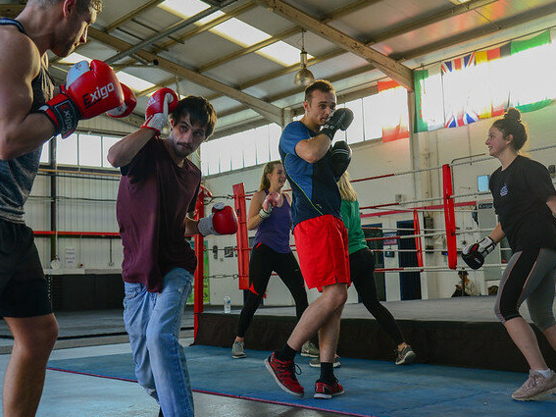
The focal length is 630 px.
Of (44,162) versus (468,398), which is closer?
(468,398)

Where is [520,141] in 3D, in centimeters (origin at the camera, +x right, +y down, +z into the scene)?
(121, -34, 325)

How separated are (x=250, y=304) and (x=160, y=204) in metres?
2.50

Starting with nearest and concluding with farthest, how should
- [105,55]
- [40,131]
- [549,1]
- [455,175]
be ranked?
[40,131] → [549,1] → [455,175] → [105,55]

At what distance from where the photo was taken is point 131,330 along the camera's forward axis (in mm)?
2469

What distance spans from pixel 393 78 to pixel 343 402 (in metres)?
10.4

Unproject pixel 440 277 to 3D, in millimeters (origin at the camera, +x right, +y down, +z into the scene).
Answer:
(3182, 1343, 12655)

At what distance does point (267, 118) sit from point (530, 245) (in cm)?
1305

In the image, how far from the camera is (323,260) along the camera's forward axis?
10.3 ft

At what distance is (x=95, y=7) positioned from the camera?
69.5 inches

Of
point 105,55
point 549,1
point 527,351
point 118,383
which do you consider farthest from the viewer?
point 105,55

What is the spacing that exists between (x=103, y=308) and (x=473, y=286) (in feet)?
35.0

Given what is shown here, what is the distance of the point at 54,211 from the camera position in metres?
17.6

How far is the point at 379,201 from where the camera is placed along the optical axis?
14.2 m

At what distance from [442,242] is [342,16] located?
4.64 metres

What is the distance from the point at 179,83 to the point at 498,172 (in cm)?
1345

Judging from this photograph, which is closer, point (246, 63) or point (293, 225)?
point (293, 225)

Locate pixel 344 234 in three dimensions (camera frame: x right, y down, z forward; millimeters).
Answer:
(342, 131, 3289)

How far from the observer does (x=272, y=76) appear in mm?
14579

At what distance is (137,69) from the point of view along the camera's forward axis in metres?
15.6

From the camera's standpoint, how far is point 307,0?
1153cm

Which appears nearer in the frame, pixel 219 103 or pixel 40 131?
pixel 40 131

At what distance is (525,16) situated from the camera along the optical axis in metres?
11.1
